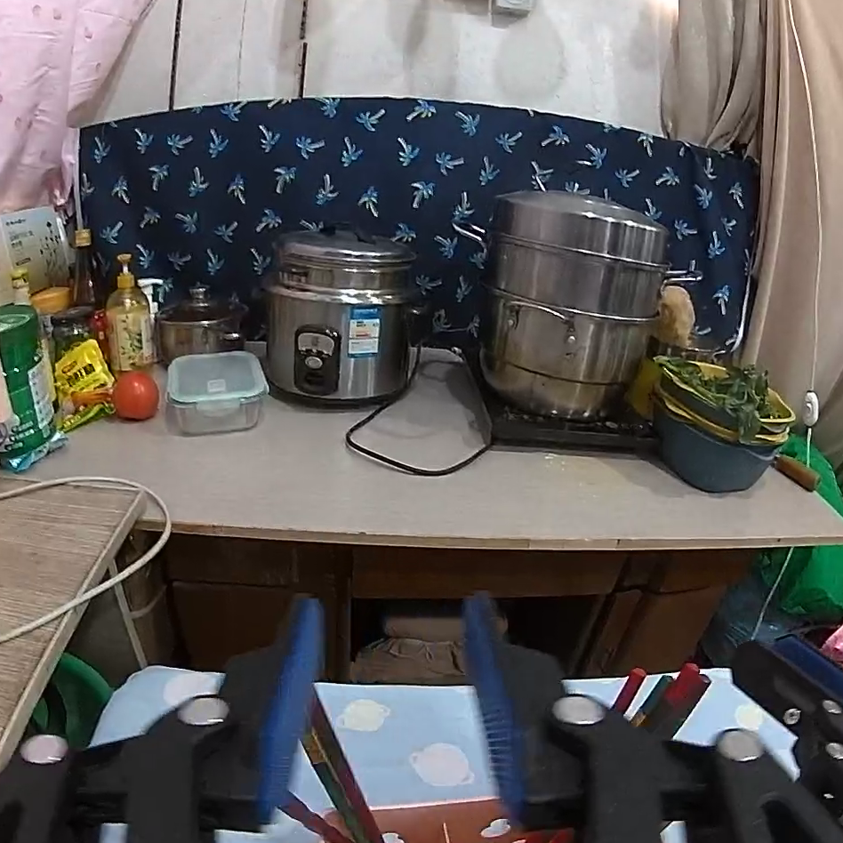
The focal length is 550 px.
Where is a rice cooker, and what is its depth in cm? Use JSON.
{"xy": [341, 324], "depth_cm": 79.2}
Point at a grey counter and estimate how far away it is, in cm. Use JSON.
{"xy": [478, 493], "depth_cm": 69.1}
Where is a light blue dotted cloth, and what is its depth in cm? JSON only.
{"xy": [434, 742], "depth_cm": 40.8}
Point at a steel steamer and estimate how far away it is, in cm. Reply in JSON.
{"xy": [576, 306], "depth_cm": 70.5}
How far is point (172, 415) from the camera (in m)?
0.817
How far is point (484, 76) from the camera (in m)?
0.931
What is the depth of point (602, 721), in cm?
7.5
